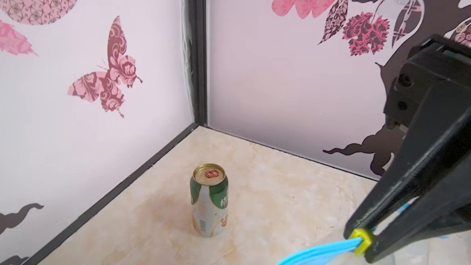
### will need to grip the green-white drink can, how wide is it
around 2.4 in

### Which is closer: the green-white drink can, the light blue zipper?
the light blue zipper

### What is the real-world size of the green-white drink can at its longest?
around 4.8 in

### How long would a straight line from the light blue zipper near (319,255) to the green-white drink can near (208,180) be?
around 13.5 in

